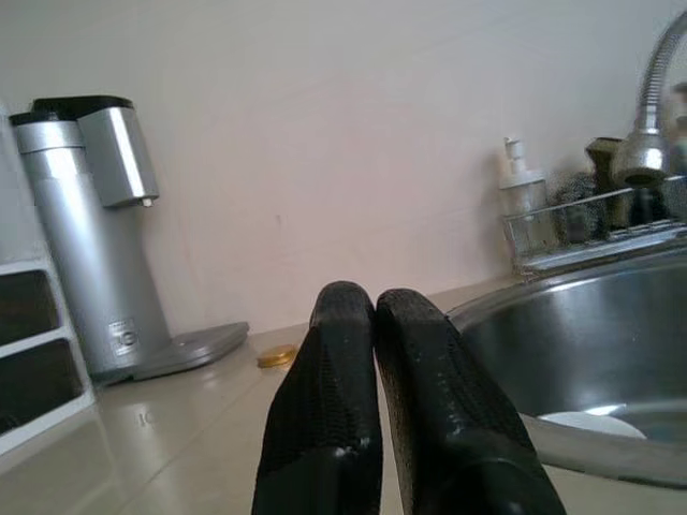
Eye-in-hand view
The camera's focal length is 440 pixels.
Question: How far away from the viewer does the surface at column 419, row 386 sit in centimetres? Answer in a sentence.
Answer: That's 6.4 centimeters.

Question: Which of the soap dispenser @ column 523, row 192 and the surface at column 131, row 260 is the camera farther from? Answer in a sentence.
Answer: The farther one is the surface at column 131, row 260.

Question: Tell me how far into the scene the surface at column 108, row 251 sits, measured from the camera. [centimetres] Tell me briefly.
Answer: Depth: 60.2 centimeters.

